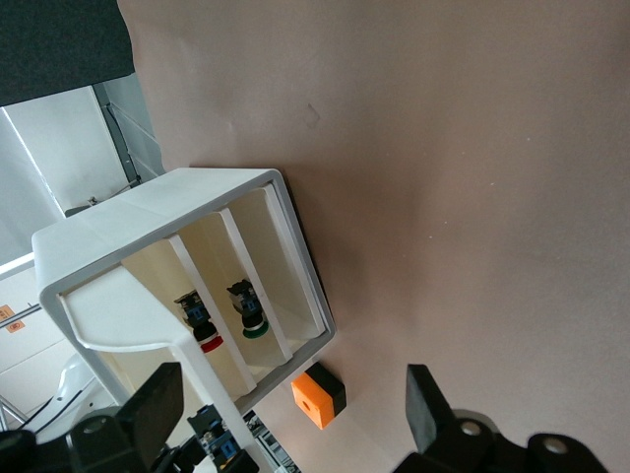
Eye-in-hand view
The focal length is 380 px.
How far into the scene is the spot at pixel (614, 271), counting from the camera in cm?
25
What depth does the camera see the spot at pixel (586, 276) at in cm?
26
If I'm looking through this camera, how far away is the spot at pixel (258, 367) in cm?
55
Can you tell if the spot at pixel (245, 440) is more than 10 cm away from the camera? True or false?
True.
